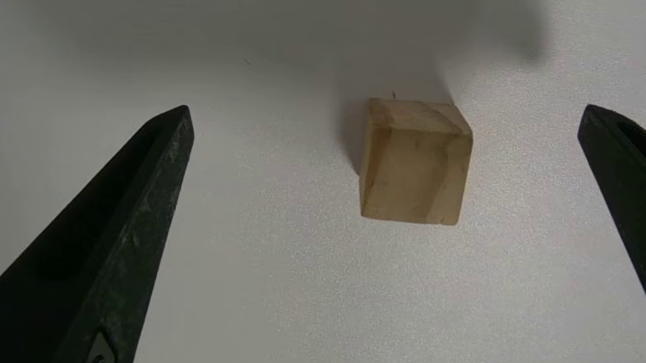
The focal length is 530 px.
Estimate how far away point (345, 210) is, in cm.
16.2
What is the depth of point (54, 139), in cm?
15.6
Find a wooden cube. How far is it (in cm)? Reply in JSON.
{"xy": [416, 161], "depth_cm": 13.0}
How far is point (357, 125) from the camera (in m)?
0.153
